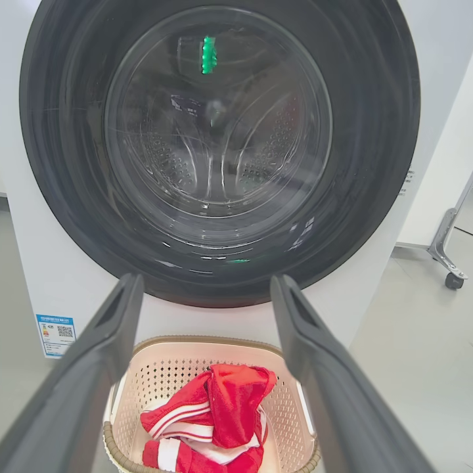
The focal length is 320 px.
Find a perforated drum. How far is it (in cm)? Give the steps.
Position in the image: (218, 150)
Endpoints: (136, 44), (299, 207)
Apparent span = √((299 − 136)² + (207 − 44)²) = 231 px
Physical span ≈ 29.5 cm
Depth = focal length × physical span / apparent span = 320 × 29.5 / 231 = 40.9 cm
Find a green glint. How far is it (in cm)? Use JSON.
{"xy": [207, 53], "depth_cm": 37.7}
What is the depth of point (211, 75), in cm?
39.2
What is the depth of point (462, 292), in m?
1.06
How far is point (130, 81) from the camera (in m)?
0.39
